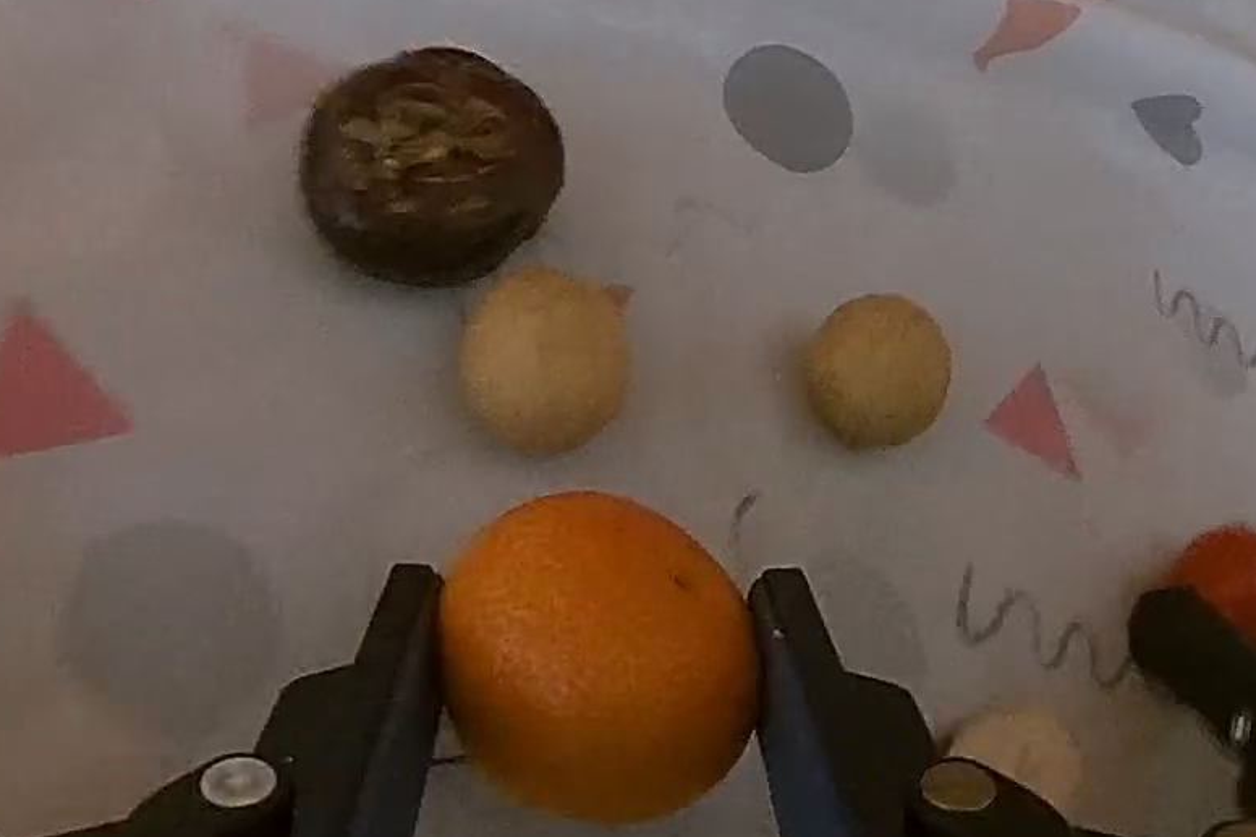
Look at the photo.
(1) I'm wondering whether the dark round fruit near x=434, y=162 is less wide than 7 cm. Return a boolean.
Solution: true
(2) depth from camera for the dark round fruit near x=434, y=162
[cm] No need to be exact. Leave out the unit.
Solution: 15
